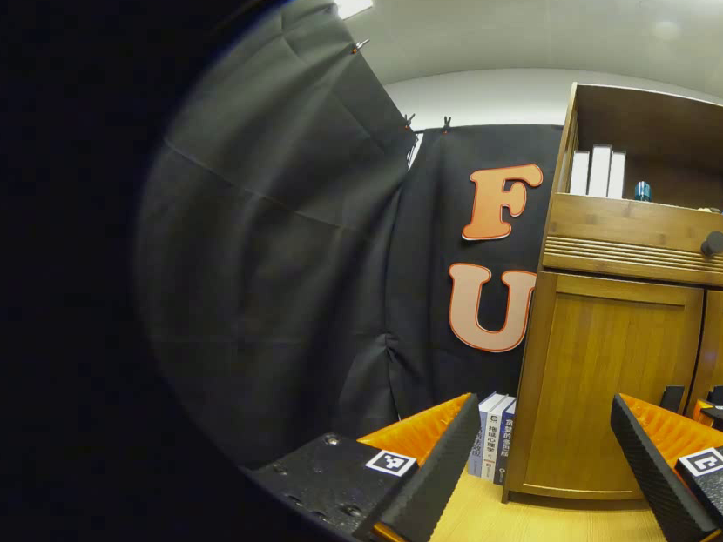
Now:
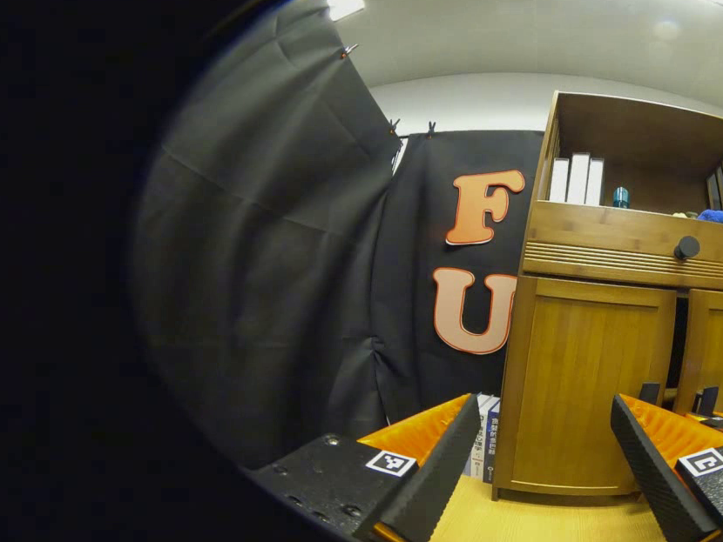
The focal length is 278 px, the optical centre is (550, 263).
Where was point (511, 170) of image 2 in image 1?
[529, 164]
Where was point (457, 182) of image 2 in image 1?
[474, 176]
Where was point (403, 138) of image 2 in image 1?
[419, 133]
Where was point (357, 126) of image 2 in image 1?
[371, 121]
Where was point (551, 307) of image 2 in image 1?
[572, 304]
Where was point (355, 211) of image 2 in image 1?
[370, 206]
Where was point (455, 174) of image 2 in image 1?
[471, 168]
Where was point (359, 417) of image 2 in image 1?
[370, 415]
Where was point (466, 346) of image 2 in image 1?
[482, 344]
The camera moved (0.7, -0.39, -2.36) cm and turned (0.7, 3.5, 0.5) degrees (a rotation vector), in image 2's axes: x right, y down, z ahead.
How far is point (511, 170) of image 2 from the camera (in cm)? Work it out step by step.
Match in image 1: (529, 164)
Lens distortion: too large to triangulate
Depth: about 96.5 cm
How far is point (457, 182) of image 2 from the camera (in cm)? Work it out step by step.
Match in image 1: (474, 176)
Lens distortion: too large to triangulate
Depth: about 97.7 cm
